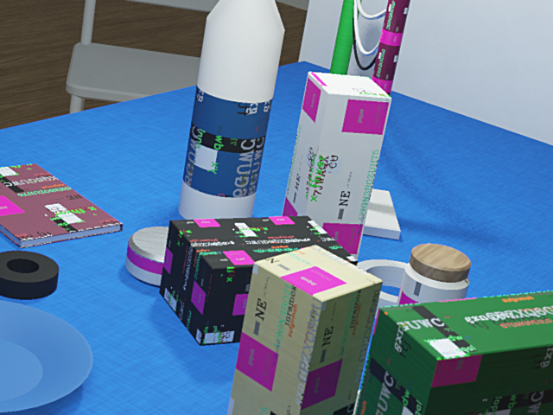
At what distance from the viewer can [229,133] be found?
1.329 metres

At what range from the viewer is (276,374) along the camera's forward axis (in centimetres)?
86.0

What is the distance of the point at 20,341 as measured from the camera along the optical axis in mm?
1052

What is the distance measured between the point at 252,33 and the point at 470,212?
44.1cm

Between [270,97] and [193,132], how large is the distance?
9.7 cm

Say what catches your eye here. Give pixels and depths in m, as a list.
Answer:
- book [47,209]: 1.319 m

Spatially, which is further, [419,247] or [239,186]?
[239,186]

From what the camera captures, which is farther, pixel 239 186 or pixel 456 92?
pixel 456 92

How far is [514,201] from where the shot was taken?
5.359ft

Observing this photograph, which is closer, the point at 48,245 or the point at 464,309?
the point at 464,309

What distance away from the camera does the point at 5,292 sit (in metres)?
1.132

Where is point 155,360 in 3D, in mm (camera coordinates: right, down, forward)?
(-110, 138, 1073)

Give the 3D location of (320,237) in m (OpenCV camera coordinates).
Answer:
(0.045, 0.030, 1.190)

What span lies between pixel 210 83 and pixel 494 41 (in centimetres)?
76.1

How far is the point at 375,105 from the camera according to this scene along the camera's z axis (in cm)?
123.4

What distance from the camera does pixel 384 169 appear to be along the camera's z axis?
1.665 meters

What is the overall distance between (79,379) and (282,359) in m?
0.215

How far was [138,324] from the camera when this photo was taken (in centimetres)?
112.9
